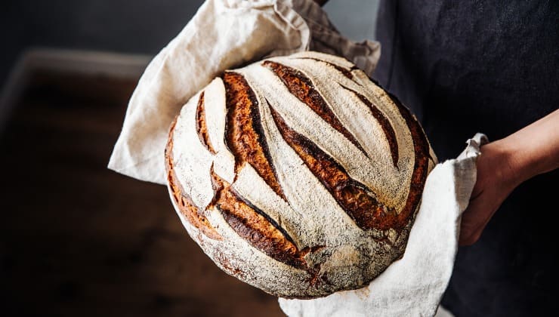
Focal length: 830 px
What's the actual width across the round loaf of bread located at (297, 174)? (Unit: metres) 0.25m.
